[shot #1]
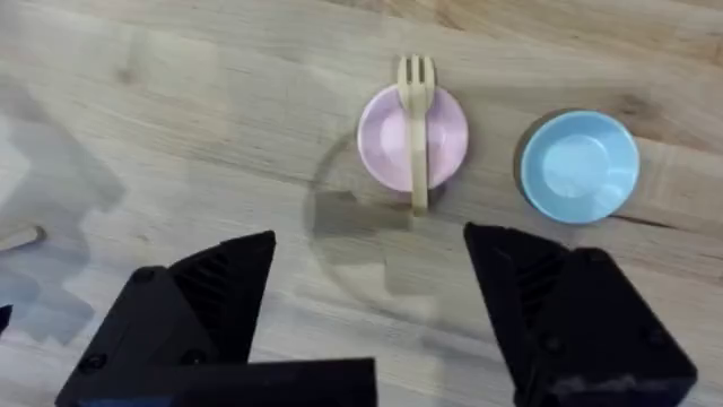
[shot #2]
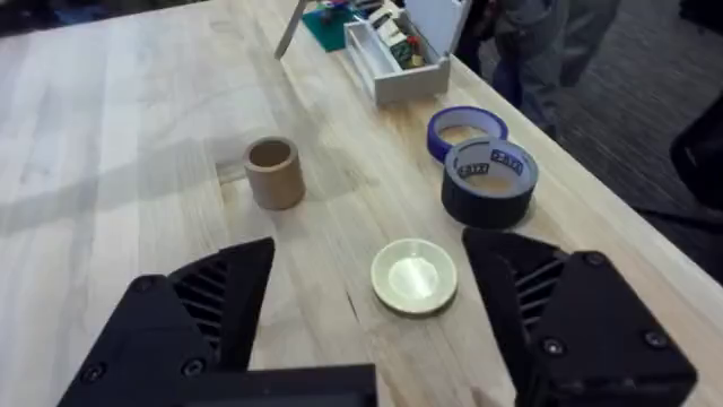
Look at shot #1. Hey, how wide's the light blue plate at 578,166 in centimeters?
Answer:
8.4 centimetres
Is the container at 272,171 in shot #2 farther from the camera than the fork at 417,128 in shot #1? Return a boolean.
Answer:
True
